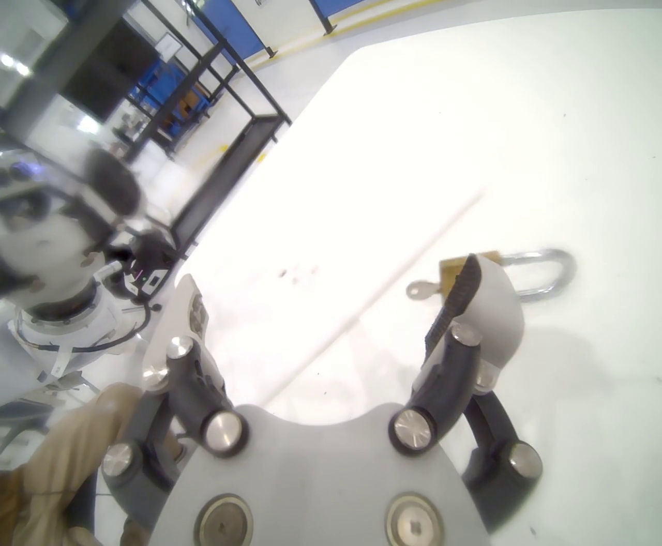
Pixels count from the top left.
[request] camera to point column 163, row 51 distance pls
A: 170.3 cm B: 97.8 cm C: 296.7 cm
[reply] C: 296.7 cm
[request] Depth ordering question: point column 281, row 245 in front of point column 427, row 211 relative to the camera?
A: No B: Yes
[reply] A: No
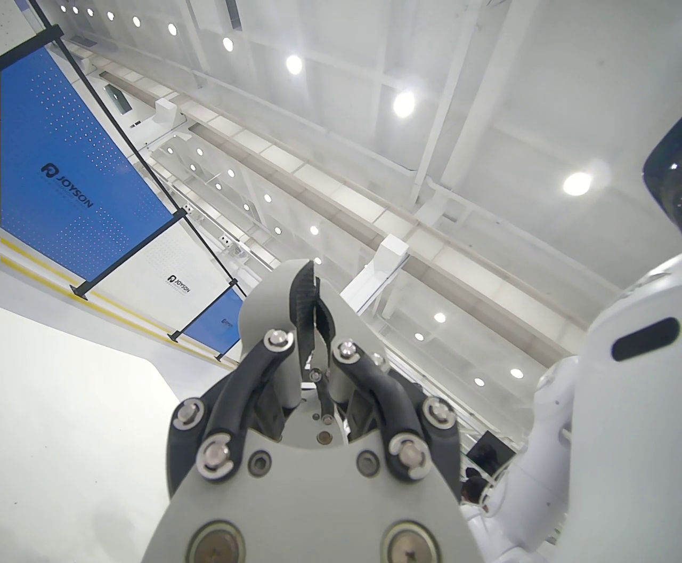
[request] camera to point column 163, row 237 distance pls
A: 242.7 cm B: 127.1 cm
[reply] A: 242.7 cm
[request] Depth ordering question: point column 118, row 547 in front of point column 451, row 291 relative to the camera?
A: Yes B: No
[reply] A: Yes
